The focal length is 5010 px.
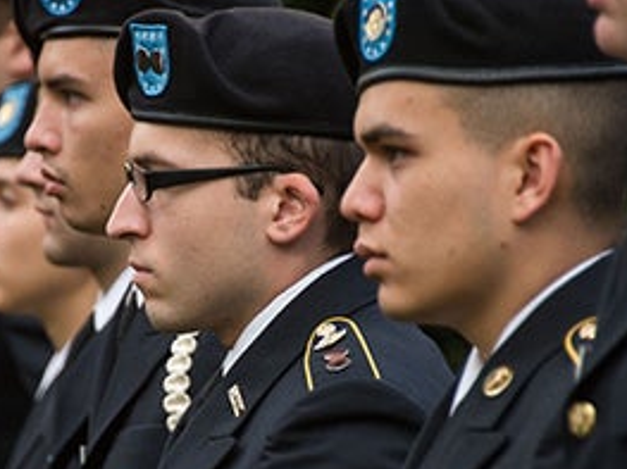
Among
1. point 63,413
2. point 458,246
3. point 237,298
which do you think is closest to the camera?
point 458,246

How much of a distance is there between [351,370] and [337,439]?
26cm

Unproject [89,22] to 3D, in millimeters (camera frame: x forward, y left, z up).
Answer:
(8920, 399, 378)

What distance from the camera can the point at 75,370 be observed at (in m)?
9.42

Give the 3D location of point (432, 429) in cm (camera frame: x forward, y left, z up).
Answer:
(626, -15, -24)

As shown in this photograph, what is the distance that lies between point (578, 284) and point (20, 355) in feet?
15.6

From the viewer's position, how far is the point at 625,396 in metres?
5.00

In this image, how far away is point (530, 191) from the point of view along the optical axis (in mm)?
6191

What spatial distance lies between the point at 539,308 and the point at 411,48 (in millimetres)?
423

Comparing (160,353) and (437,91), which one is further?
(160,353)

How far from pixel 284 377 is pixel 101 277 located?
2.06 meters

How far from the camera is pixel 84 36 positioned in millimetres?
8912

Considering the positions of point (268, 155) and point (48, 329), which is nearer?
point (268, 155)

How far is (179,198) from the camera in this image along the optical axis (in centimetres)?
757

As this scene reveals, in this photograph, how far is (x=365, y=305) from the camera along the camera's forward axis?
24.3 feet

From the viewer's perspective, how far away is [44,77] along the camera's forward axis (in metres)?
9.04

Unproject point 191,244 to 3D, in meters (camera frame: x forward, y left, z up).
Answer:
(7.51, 0.18, -0.01)

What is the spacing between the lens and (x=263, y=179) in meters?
7.58

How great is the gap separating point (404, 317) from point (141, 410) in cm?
211

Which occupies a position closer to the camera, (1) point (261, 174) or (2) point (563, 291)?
(2) point (563, 291)

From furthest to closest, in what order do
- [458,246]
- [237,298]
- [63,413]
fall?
1. [63,413]
2. [237,298]
3. [458,246]

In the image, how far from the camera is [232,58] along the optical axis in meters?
7.67

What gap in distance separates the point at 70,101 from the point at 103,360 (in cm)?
47
